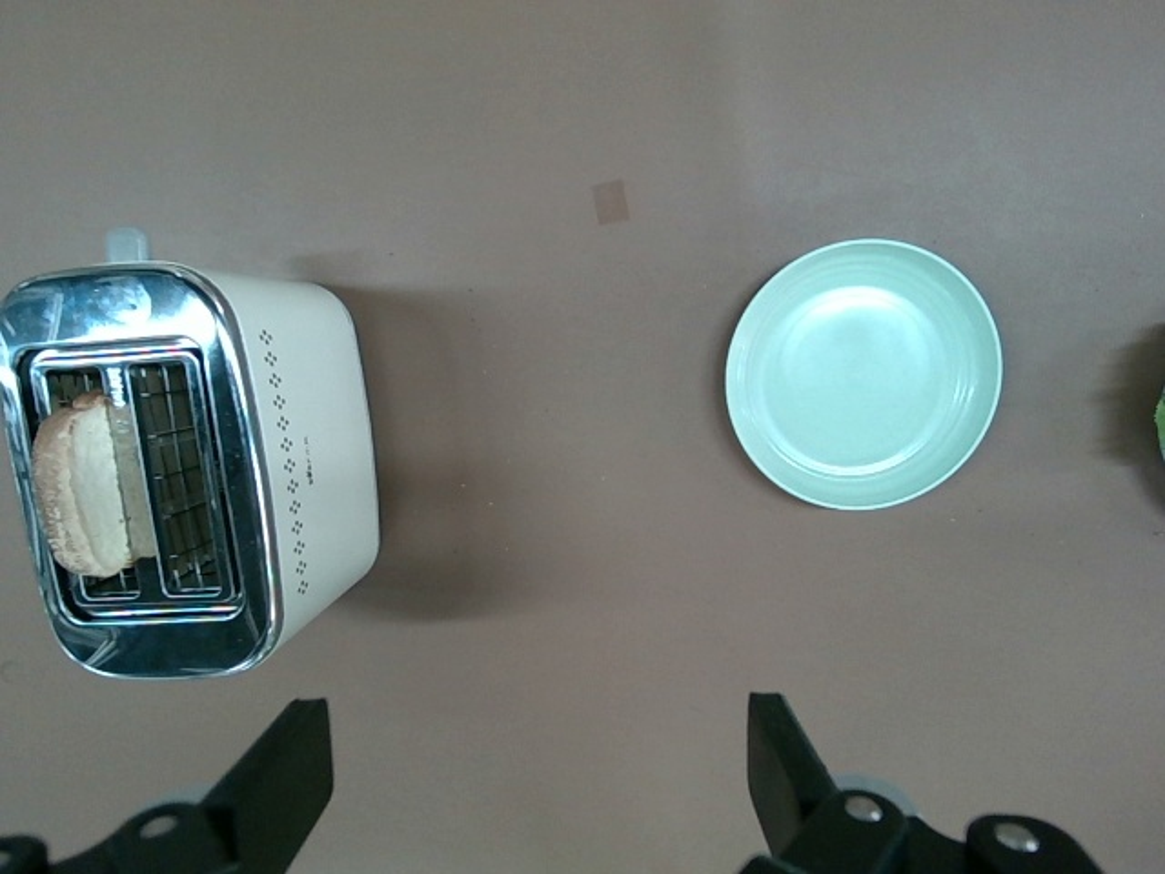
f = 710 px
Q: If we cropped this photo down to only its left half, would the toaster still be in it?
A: yes
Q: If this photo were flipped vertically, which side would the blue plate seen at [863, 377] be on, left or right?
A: right
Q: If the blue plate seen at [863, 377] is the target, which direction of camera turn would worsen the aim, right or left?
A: left
